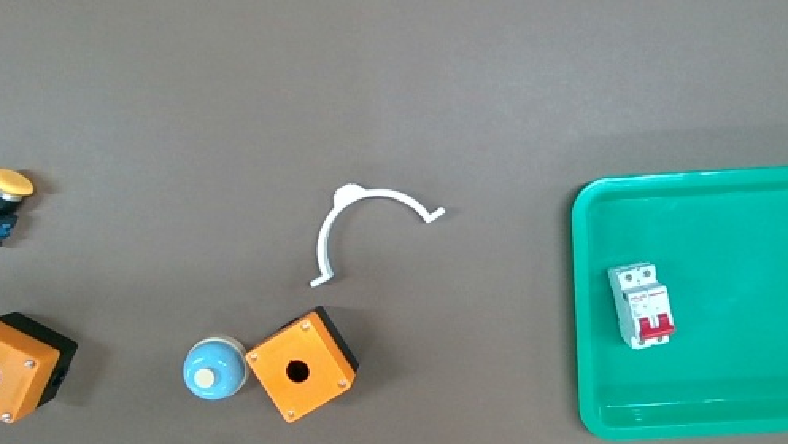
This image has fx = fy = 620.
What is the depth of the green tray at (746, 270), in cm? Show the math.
Real size ≈ 26.6 cm
Edges: (740, 169), (756, 432)
Size in the image = √((756 - 740)² + (432 - 169)²) = 263 px
Depth = focal length × real size / size in the image = 620 × 26.6 / 263 = 62.7 cm
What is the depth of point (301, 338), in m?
0.57
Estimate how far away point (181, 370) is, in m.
0.64
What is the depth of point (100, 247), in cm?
62.6
